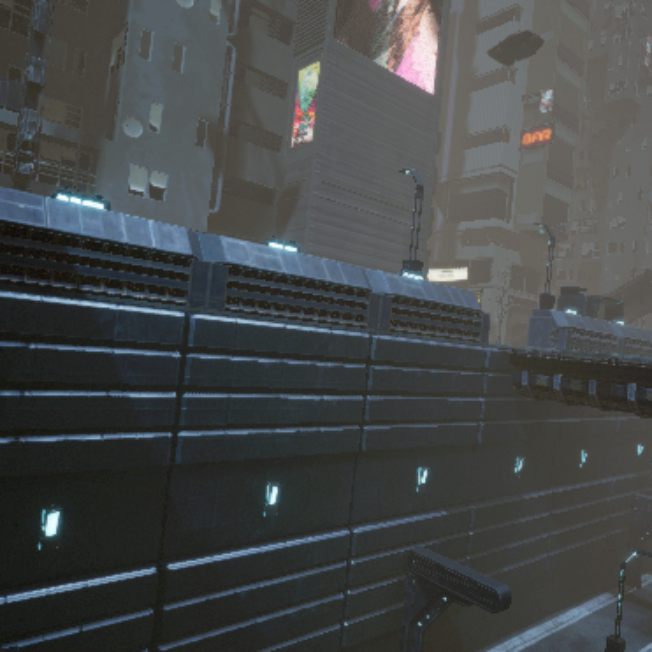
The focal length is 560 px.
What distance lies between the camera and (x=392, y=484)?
18.4 m

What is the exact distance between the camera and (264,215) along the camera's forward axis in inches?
1226

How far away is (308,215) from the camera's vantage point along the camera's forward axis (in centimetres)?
2908

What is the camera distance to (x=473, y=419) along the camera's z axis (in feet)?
67.8

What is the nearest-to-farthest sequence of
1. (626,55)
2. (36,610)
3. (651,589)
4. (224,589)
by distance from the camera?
(36,610), (224,589), (651,589), (626,55)

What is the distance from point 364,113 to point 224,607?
25.9m

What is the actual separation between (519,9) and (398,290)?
49855 millimetres

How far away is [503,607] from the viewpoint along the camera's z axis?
1597 cm

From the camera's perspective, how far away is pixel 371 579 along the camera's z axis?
1769 centimetres

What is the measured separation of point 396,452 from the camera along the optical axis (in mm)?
18431

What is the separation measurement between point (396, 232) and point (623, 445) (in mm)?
17175

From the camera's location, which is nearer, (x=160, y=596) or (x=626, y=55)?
(x=160, y=596)

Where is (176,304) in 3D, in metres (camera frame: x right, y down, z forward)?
(-3.73, -0.53, 14.38)

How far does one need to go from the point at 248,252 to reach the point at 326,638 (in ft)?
37.8

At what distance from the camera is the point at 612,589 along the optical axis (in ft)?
94.9

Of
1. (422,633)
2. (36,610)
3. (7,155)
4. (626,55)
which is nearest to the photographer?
(36,610)

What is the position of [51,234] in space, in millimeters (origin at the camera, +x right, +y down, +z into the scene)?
(-5722, -1914, 12119)

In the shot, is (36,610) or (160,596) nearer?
(36,610)

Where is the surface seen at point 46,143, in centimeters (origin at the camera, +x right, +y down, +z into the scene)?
(-1149, -755, 2390)

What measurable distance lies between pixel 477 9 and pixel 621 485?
50.3 m

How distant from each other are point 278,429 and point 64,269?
661cm

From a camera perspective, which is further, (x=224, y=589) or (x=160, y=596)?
(x=224, y=589)

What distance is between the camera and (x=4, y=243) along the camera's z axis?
11.5m
